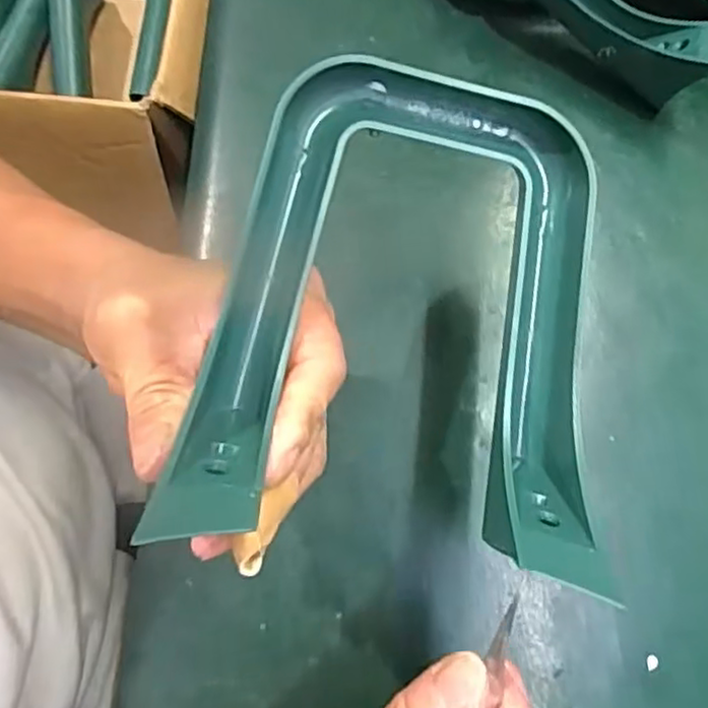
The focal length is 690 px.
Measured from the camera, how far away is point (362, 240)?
344 mm

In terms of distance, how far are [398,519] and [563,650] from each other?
0.293 feet

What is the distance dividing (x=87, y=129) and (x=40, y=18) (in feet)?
0.623

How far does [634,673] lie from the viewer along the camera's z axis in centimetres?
29.5

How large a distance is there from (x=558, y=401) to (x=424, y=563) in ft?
0.356

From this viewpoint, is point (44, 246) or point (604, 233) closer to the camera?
point (44, 246)

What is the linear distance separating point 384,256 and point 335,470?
0.107 m

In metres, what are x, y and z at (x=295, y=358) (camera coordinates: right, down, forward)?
(-0.017, 0.000, 0.219)

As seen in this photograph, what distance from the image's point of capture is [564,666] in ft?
0.975

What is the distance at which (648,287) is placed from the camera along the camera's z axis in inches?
13.10

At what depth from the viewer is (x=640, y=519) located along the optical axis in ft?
0.999

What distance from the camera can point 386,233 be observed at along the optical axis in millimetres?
344

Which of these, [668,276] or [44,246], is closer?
[44,246]

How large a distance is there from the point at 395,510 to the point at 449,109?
0.175 m

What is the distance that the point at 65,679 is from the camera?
0.340m

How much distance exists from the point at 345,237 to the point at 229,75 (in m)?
0.111

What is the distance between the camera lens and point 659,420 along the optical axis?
0.318m

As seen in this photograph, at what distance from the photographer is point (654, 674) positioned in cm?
29.5

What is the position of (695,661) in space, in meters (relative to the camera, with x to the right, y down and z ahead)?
(0.148, 0.132, 0.294)

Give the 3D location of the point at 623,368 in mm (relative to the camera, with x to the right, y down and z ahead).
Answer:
(132, 6, 325)
